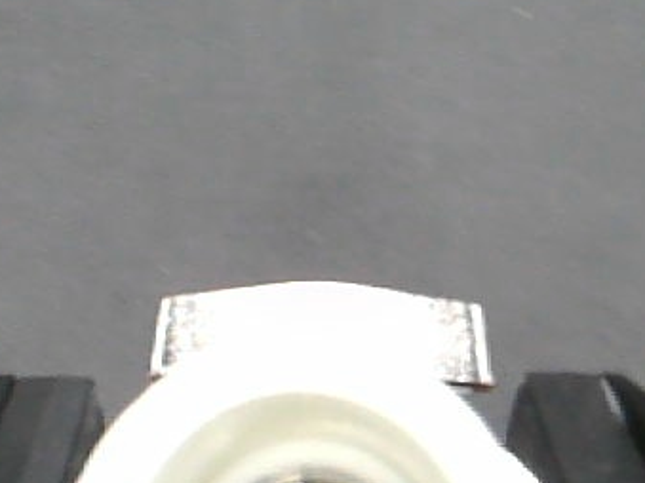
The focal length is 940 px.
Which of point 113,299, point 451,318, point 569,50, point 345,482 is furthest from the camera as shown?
point 569,50

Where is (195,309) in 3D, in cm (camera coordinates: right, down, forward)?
(-1.8, 1.0, 13.4)

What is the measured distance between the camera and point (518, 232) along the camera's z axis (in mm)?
514

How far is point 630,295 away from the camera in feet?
1.625

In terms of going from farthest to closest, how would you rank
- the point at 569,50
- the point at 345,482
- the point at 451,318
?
the point at 569,50 → the point at 451,318 → the point at 345,482

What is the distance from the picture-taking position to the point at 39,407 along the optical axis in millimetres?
102

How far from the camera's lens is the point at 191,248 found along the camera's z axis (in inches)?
19.54

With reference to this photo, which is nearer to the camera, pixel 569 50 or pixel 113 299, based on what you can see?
pixel 113 299

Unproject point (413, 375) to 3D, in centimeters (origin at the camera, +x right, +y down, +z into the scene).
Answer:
(1.0, 1.5, 10.4)

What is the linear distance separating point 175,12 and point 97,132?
4.24 inches

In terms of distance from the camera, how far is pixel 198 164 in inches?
20.74

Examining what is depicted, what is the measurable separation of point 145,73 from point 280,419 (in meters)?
0.487

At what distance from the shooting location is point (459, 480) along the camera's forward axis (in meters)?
0.095

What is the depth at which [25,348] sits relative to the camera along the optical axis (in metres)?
0.459

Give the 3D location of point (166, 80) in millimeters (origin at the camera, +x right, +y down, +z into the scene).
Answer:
(-94, -97, 560)

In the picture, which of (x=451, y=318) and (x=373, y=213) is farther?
(x=373, y=213)

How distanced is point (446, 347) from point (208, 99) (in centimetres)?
43.6

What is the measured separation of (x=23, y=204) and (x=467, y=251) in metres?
0.239

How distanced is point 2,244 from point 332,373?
423 mm

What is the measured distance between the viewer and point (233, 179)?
522mm

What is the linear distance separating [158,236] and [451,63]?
0.710 feet

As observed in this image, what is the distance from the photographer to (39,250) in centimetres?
49.0

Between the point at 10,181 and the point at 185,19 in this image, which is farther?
the point at 185,19
